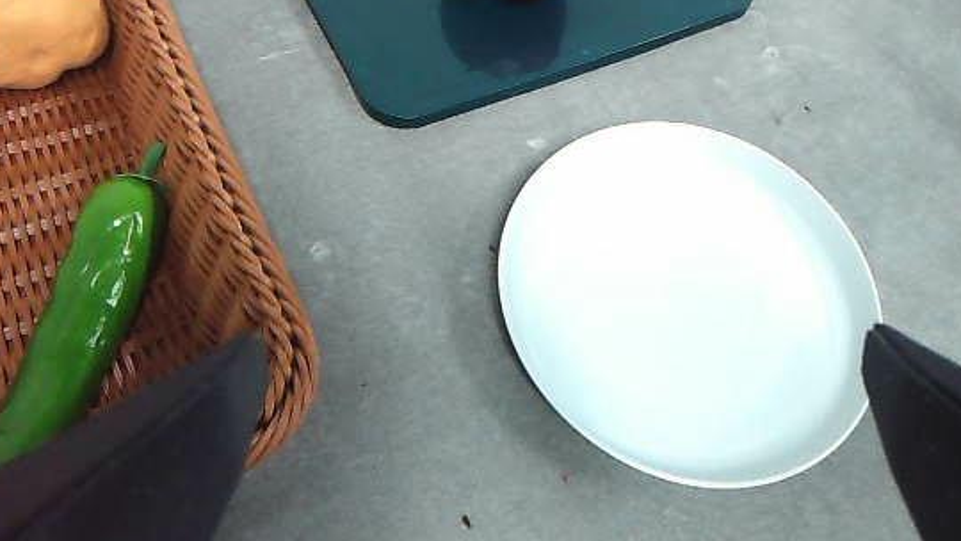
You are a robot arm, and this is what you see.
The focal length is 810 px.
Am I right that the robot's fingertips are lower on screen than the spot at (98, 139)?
Yes.
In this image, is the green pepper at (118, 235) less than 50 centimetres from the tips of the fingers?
yes
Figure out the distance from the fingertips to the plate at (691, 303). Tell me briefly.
Around 27.8 centimetres to the plate at (691, 303).
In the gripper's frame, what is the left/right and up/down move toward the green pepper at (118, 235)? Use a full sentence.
The gripper should go 17.7 centimetres to the left and 6.9 centimetres down.
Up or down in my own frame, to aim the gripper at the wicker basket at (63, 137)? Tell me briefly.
Shift down.
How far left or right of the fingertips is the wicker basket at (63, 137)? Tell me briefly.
23.2 centimetres to the left.
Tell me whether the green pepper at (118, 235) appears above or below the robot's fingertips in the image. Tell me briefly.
In the image, the green pepper at (118, 235) is above the robot's fingertips.
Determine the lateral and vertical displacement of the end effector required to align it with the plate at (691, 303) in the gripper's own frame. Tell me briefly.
Shift 5.8 centimetres to the right and 13.2 centimetres down.
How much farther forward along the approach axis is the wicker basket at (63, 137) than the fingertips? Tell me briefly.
The wicker basket at (63, 137) is 24.6 centimetres ahead.
